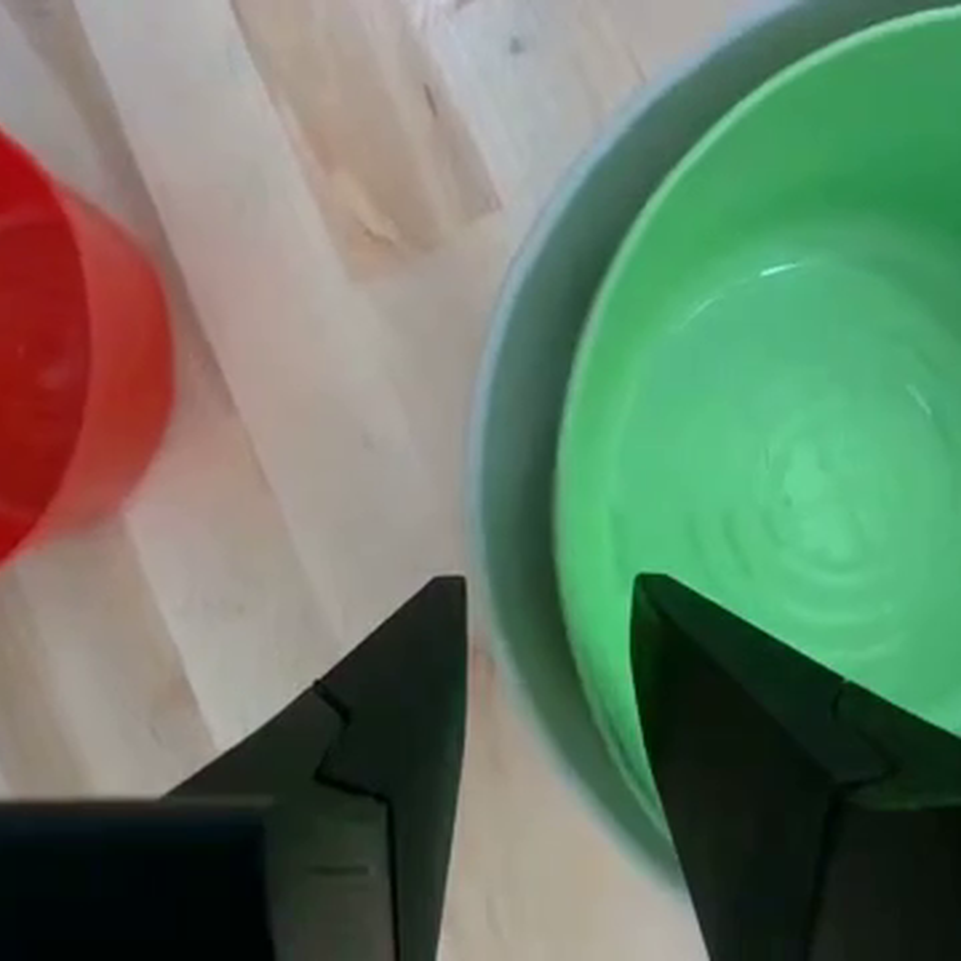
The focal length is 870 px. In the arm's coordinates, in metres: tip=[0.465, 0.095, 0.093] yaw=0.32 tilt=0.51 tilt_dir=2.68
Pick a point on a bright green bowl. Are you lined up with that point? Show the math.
Bright green bowl: pixel (951, 417)
Going straight down, the gripper lands at: (684, 557)
Error right in the image ≈ 0.050 m
Error up in the image ≈ 0.029 m
Image right, in the arm's axes = (cos(yaw), sin(yaw)) = (cos(0.32), sin(0.32)) = (0.949, 0.315)
Image up, in the arm's axes = (-sin(yaw), cos(yaw)) = (-0.315, 0.949)
Move = error right × image right + error up × image up = 0.050 × (0.949, 0.315) + 0.029 × (-0.315, 0.949) = (0.038, 0.043) m
New position = tip + move = (0.465, 0.095) + (0.038, 0.043) = (0.503, 0.138) m
Distance to move = √(0.038² + 0.043²) = 0.057 m
Lined up (within 0.02 m)? 0.057 ≥ 0.02, so no
